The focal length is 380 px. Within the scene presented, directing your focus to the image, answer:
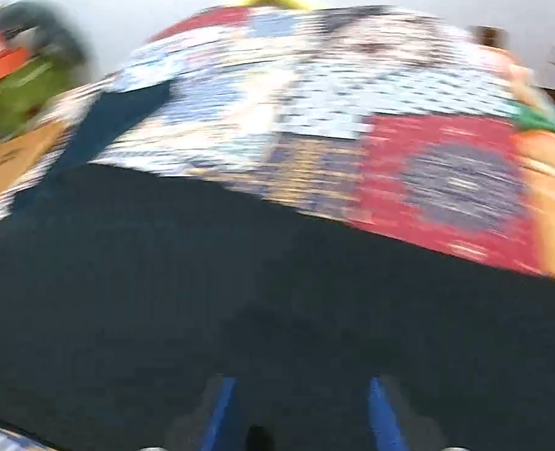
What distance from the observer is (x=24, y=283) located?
0.215 meters

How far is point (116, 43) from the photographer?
4.921 feet

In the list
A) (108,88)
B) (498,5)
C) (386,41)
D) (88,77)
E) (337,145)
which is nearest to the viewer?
(337,145)

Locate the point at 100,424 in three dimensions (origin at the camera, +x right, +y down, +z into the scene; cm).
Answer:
(-7.9, 8.3, 13.5)

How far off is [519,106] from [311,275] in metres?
0.336

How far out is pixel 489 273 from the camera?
23.1 cm

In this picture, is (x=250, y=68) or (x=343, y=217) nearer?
(x=343, y=217)

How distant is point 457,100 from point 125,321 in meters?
0.400

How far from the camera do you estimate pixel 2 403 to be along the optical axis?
0.141 metres

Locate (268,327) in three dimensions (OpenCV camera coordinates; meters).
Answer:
(-0.005, 0.052, 0.187)

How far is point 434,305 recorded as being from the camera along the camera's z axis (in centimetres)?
21.0

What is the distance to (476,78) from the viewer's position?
1.323ft

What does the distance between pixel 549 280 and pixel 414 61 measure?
1.156 feet

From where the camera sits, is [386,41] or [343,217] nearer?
[343,217]

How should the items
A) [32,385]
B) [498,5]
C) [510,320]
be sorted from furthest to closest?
[498,5]
[510,320]
[32,385]

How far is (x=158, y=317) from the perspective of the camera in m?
0.187

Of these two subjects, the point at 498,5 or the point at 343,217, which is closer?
the point at 343,217

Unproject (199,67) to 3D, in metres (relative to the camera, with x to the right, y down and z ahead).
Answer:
(-0.146, -0.301, 0.662)

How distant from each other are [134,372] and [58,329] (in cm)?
6.1

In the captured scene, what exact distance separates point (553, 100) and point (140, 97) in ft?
5.883

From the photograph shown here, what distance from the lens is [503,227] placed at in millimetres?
273

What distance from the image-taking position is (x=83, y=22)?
1410 millimetres

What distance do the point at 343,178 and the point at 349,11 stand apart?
1.662ft
